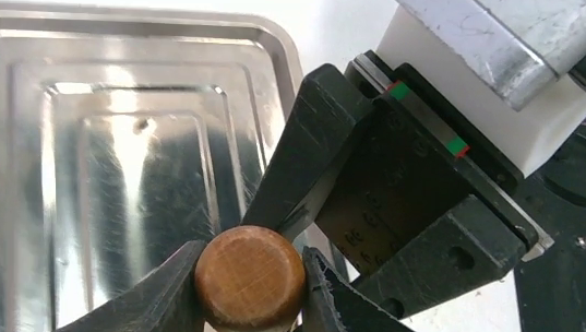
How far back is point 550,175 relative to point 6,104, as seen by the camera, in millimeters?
About 142 millimetres
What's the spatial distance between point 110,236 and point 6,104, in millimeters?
About 116 millimetres
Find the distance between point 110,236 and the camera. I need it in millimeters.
About 299 millimetres
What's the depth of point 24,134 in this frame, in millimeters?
About 307 millimetres
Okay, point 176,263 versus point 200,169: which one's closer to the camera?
Point 176,263
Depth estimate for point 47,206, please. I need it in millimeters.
About 293 millimetres
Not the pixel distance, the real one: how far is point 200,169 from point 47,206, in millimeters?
About 104 millimetres
